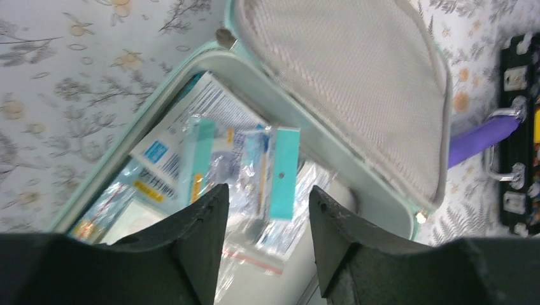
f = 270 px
Prompt: Tell me whether the jaws would still fall short of the medicine kit at pixel x=306, y=74 once pushed 6 inches along their axis.
Response: nope

Prompt: left or right of the gripper, the medicine kit at pixel x=306, y=74?
Response: right

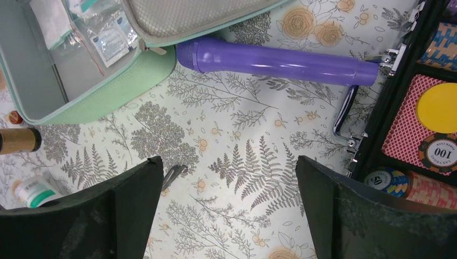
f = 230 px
Prompt: Tell me whether the jaws would still fall short of the medicine kit at pixel x=88, y=55 once pushed 23 inches along their axis.
Response: nope

Prompt: left or right of the gripper, the medicine kit at pixel x=88, y=55?
Response: left

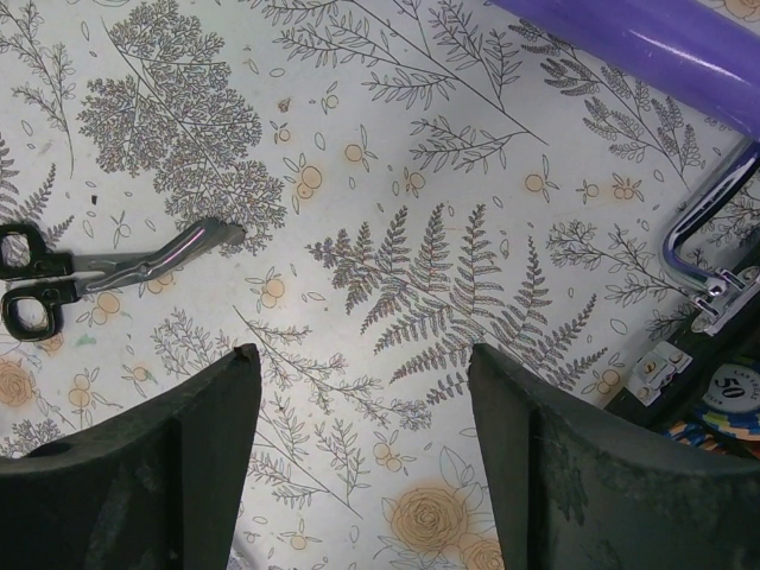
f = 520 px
Prompt: Tell me whether the jaws would still fall short of the scissors once pushed 3 inches along their axis.
Response: yep

Prompt: left or right of the gripper, the purple tube?
Response: right

